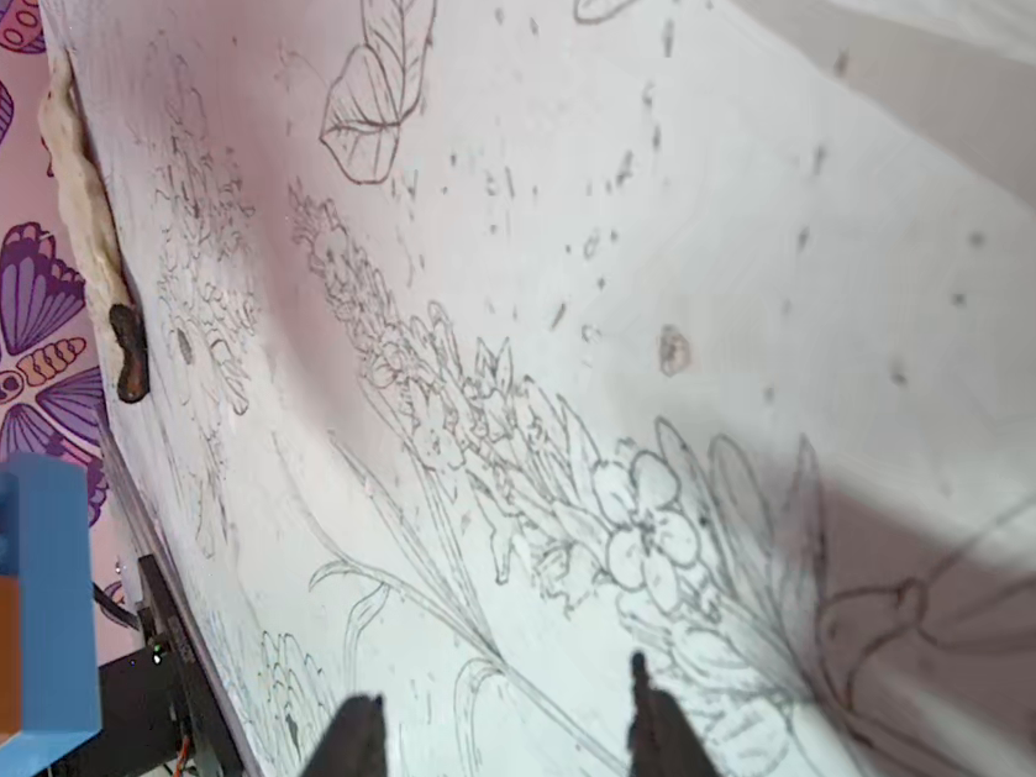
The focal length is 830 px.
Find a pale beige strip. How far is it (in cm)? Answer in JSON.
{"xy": [85, 197], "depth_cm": 47.8}
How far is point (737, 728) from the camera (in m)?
0.108
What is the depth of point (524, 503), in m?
0.143
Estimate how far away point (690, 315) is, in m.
0.102
